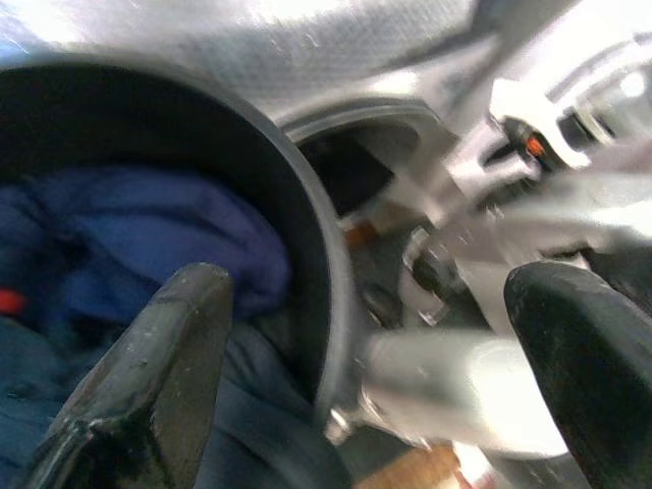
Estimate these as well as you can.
Q: Check whether the surface at (309, 137) lies at a greater depth than the surface at (557, 380). Return a boolean.
A: true
Q: depth from camera for the surface at (89, 269)
Answer in inches. Leave out the unit.
A: 10.6
Q: Tell me how far it is between the surface at (557, 380) and the surface at (84, 163). Answer in inches. Leave out the unit.
A: 12.3
Q: Give me the direct distance from the surface at (309, 137) to the surface at (633, 206). Answer in inches. Leave out the unit.
A: 11.6
